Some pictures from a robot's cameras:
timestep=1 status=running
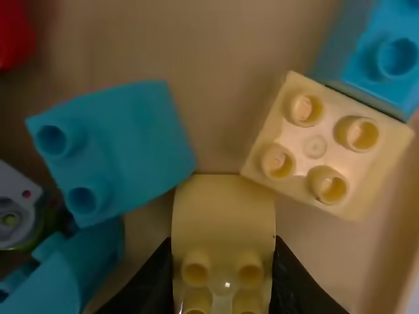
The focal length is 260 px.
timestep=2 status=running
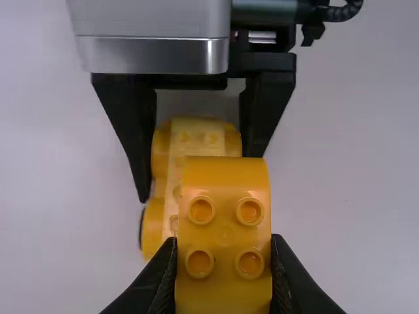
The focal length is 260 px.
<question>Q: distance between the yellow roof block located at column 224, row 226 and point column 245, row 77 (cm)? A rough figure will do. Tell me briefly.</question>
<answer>roughly 8 centimetres</answer>
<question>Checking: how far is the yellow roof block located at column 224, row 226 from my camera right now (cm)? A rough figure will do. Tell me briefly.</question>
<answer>It's 8 centimetres away.</answer>
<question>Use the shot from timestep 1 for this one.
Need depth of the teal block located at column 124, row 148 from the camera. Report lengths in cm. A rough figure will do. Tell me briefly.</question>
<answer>It's about 7 centimetres away.</answer>
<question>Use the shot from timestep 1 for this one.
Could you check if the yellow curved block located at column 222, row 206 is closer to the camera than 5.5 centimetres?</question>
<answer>No</answer>
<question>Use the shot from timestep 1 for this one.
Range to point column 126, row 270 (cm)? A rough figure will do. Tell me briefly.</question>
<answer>Close to 11 centimetres.</answer>
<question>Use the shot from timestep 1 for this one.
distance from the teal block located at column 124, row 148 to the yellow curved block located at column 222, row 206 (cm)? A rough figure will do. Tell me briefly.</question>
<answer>It's about 4 centimetres.</answer>
